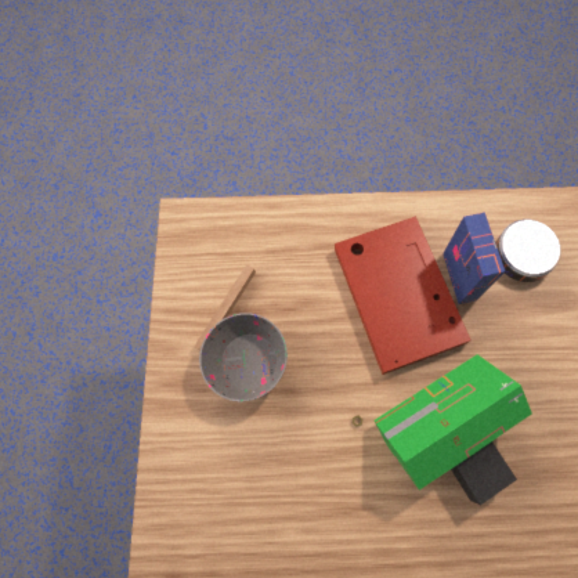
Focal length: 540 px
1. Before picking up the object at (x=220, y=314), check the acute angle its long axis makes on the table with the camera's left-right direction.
About 59°
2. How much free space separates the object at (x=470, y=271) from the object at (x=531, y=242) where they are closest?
About 4.3 centimeters
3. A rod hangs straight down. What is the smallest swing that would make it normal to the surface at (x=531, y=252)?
About 0°
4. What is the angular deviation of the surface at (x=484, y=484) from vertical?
About 90°
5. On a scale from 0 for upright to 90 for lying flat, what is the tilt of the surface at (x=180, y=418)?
About 90°
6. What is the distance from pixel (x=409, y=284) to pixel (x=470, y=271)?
About 9.6 centimeters
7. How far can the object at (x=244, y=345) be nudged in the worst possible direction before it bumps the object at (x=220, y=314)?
About 1.4 centimeters
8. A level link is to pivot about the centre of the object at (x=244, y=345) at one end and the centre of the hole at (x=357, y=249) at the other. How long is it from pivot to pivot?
About 21.0 centimeters
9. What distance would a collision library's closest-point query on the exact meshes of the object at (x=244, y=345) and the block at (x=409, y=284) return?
About 10.9 centimeters
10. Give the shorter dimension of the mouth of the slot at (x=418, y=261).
About 1.5 centimeters
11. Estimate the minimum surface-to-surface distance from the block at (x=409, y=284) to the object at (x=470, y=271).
About 1.2 centimeters
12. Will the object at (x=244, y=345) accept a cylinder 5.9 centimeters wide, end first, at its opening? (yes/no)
Yes
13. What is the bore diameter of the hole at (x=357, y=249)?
About 1.8 centimeters
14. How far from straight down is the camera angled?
About 16°
